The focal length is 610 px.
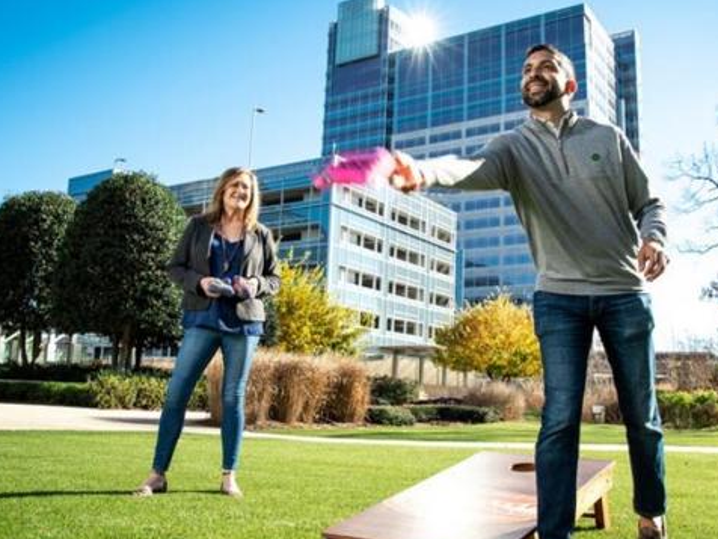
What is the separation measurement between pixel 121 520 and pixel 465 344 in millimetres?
32092

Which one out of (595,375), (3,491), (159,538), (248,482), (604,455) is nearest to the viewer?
(159,538)

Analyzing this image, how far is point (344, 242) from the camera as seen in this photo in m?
52.5

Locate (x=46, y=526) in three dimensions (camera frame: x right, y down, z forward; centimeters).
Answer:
(-143, 118, 287)

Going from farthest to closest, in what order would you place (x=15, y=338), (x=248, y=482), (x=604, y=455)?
1. (x=15, y=338)
2. (x=604, y=455)
3. (x=248, y=482)

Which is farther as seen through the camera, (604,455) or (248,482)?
(604,455)

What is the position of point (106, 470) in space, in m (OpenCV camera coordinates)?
(-1.96, 1.56, 4.85)

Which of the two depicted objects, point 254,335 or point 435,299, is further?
point 435,299

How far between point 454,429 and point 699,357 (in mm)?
17688

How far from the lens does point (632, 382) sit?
2.51 m

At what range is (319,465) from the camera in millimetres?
5822

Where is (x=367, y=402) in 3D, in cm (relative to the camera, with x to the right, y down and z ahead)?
(22, 336, 1542)

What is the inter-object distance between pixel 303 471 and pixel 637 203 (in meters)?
3.76

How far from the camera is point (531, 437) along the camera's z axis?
12.4 metres

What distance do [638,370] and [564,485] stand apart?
1.89ft

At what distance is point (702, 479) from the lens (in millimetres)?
5413

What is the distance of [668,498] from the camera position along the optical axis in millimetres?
4168

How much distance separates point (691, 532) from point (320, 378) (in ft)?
36.9

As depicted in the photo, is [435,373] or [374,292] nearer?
[435,373]

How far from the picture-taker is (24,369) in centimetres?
2533

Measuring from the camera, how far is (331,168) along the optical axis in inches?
75.1

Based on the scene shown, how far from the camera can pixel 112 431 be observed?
31.3 ft

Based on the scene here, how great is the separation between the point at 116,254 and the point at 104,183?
3.04 meters
